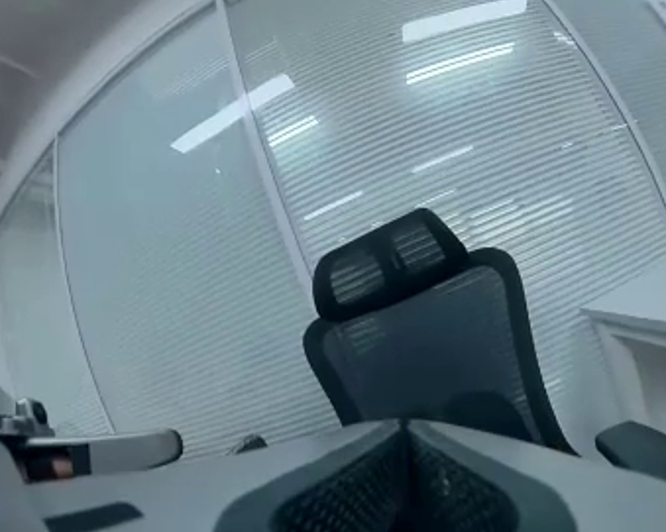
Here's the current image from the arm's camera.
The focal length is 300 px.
- depth reading for the spot at pixel (625, 258): 56.6 cm
- farther one between the spot at pixel (311, 269) and the spot at pixel (277, 464): The spot at pixel (311, 269)
- depth of the spot at pixel (262, 93): 92.2 cm
